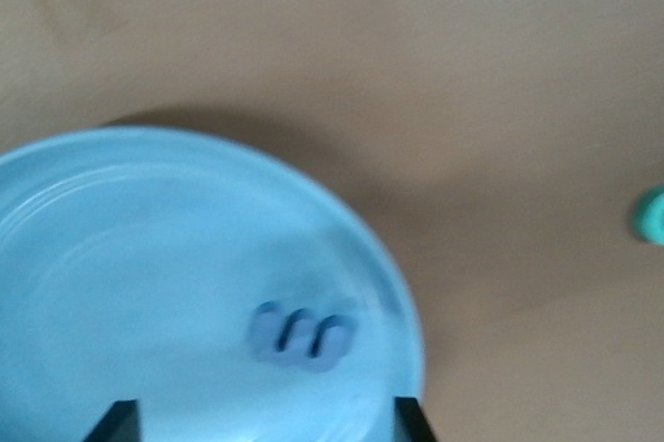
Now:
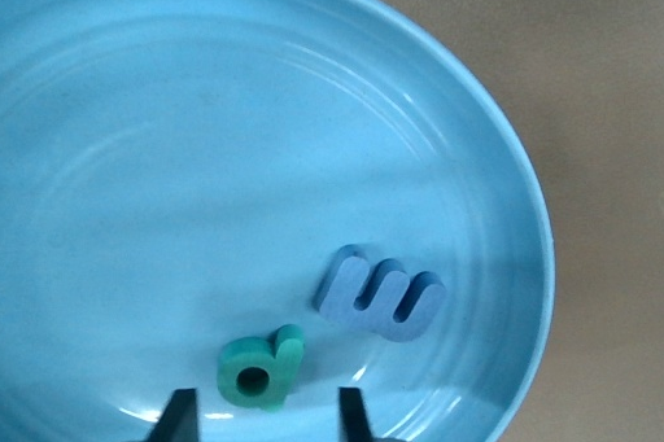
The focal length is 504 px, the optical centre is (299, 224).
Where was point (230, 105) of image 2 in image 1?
[159, 212]
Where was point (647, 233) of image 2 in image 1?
[506, 266]
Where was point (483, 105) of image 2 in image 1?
[326, 198]
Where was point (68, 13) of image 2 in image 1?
[35, 171]
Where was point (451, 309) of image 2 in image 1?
[357, 342]
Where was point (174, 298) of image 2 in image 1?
[143, 355]
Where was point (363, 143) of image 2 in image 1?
[261, 226]
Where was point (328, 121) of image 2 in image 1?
[232, 214]
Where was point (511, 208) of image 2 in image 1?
[374, 263]
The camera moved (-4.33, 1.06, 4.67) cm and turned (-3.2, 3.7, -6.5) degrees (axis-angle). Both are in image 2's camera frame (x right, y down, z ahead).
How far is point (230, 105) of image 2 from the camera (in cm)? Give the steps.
In image 1: (159, 212)
Lens distortion: small
Corrected for the turn = (159, 212) rotated by (3.2, -3.7, 6.5) degrees = (127, 165)
Disparity in x = 127 - 230 = -103 px
Pixels from centre = 127 - 299 = -172 px
Depth = (focal length * move right - pixels from centre * move ahead) / disparity = (504 * (-4.33) - (-172) * 4.67) / (-103) = (-2182.32 - (-803.24)) / (-103) = -1379.08 / (-103) = 13.4 cm
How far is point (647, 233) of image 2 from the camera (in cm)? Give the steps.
In image 1: (506, 266)
Lens distortion: small
Corrected for the turn = (506, 266) rotated by (3.2, -3.7, 6.5) degrees = (464, 258)
Disparity in x = 464 - 647 = -183 px
Pixels from centre = 464 - 299 = 165 px
Depth = (focal length * move right - pixels from centre * move ahead) / disparity = (504 * (-4.33) - 165 * 4.67) / (-183) = (-2182.32 - 770.55) / (-183) = -2952.87 / (-183) = 16.1 cm
